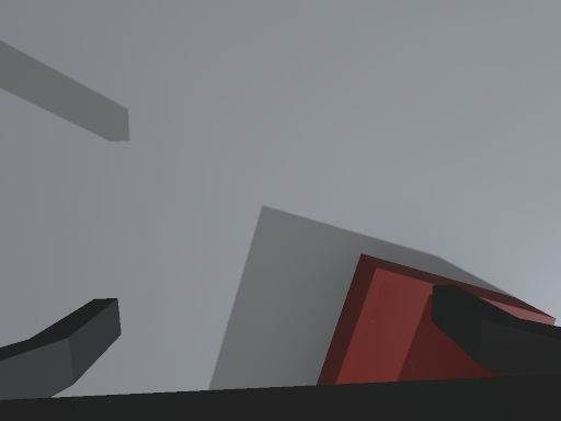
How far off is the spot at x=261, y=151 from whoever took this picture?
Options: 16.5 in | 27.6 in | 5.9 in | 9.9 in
5.9 in
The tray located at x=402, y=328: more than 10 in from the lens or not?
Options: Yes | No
No
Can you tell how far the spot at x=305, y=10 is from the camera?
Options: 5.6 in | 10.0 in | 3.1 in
5.6 in
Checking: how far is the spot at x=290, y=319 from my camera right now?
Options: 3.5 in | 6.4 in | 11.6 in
6.4 in
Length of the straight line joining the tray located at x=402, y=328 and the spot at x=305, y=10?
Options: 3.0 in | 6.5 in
6.5 in
